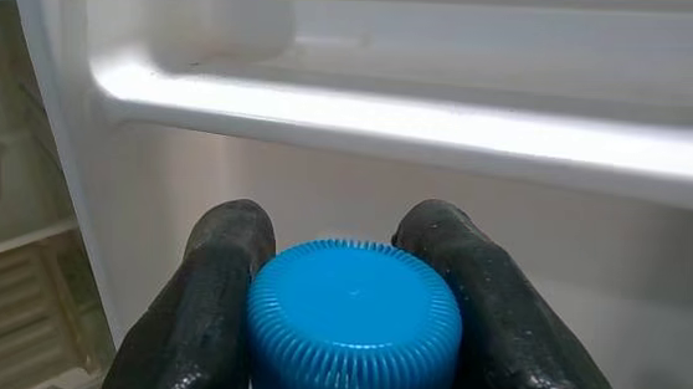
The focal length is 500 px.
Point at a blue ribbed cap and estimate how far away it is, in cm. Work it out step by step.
Position in the image: (354, 323)
Endpoints: (250, 349), (457, 349)
Size in pixels = 457 - 250 = 207 px
Real size ~ 2.6 cm
Distance from the camera = focal length * real size / size in pixels = 500 * 2.6 / 207 = 6.3 cm
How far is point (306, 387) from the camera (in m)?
0.060
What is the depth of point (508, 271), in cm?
6.9
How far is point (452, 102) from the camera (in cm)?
15.8
